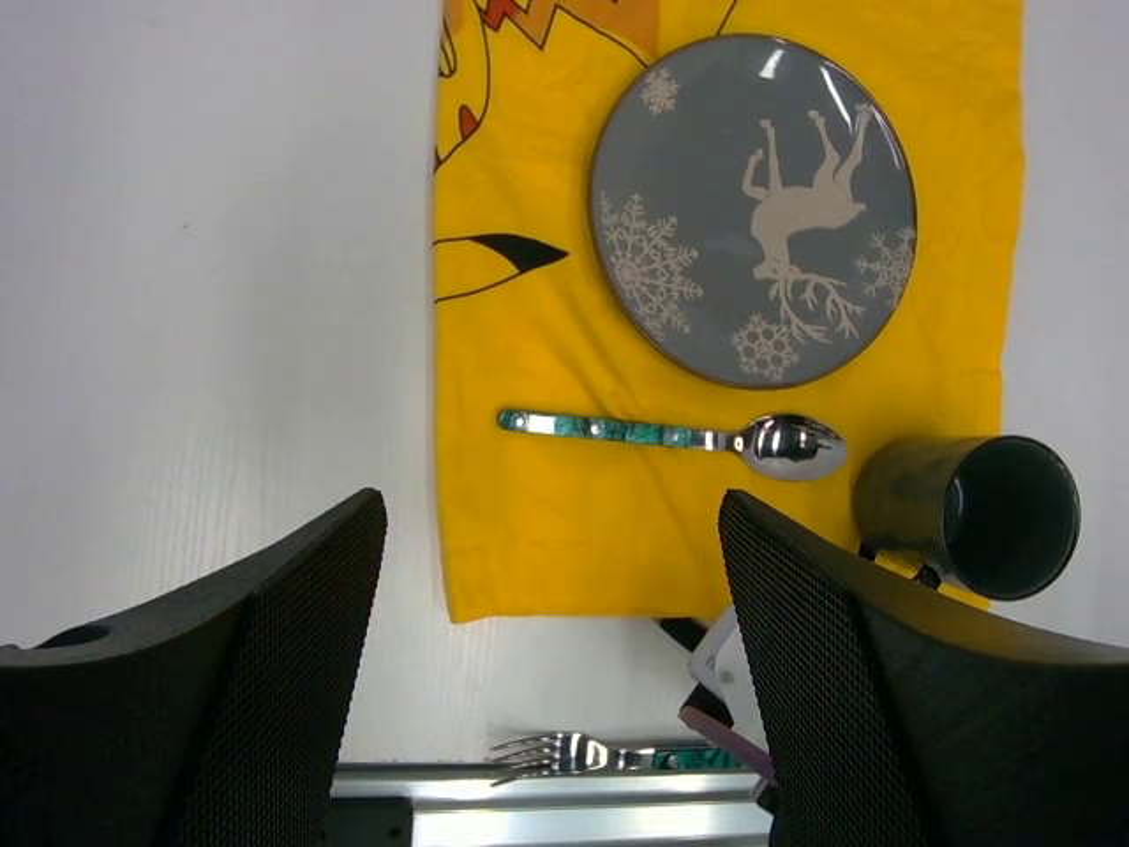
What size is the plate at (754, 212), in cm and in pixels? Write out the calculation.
Real span ≈ 21.1 cm
Edge pixels: (752, 36), (752, 387)
Apparent span = 387 - 36 = 351 px
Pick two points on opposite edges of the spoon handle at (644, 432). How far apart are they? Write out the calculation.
Real span ≈ 14.1 cm
Edge pixels: (498, 419), (728, 441)
Apparent span = √((728 - 498)² + (441 - 419)²) = 231 px
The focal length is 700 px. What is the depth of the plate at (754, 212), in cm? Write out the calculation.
Depth = focal length × real span / apparent span = 700 × 21.1 / 351 = 42.1 cm
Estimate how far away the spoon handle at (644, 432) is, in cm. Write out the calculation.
Depth = focal length × real span / apparent span = 700 × 14.1 / 231 = 42.7 cm
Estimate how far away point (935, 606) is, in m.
0.087
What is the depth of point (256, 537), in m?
0.376
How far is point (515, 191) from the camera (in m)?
0.396
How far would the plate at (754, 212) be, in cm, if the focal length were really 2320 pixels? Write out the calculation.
Depth = focal length × real span / apparent span = 2320 × 21.1 / 351 = 139.5 cm
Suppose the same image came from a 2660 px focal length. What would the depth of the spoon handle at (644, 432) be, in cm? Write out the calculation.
Depth = focal length × real span / apparent span = 2660 × 14.1 / 231 = 162.4 cm
